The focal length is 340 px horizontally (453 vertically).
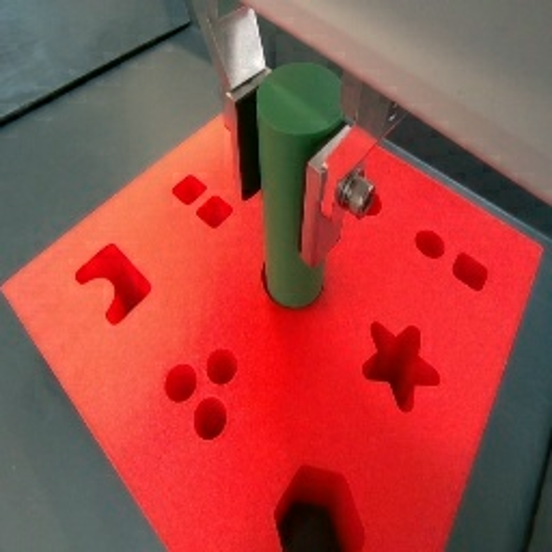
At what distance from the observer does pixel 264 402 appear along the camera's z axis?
157 millimetres

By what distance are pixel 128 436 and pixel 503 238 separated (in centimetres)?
23.0

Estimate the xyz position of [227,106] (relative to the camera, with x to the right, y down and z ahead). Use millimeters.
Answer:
(-16, -49, 129)

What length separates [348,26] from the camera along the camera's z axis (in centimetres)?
7.0

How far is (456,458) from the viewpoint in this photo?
146 millimetres

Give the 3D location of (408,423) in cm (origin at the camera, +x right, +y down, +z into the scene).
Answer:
(6.3, 5.1, 15.3)

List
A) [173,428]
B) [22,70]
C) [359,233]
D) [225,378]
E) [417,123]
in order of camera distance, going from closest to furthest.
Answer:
[173,428], [225,378], [359,233], [417,123], [22,70]

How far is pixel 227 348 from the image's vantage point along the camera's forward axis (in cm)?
17.0

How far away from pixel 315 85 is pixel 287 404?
0.339 ft

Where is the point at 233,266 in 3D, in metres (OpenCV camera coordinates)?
(-0.021, -0.004, 0.196)

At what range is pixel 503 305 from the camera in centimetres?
18.5

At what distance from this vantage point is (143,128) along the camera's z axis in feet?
1.13

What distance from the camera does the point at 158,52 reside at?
420 millimetres

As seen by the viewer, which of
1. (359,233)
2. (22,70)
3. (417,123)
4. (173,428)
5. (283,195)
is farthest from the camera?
(22,70)

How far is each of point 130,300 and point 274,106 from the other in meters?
0.15

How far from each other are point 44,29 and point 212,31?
36.3 cm

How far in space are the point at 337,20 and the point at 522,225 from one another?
29.1cm

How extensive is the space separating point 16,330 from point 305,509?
0.21m

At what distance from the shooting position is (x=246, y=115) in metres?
0.13

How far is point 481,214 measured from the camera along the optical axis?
0.22 m

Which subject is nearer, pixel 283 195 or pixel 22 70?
pixel 283 195

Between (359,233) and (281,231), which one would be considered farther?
(359,233)
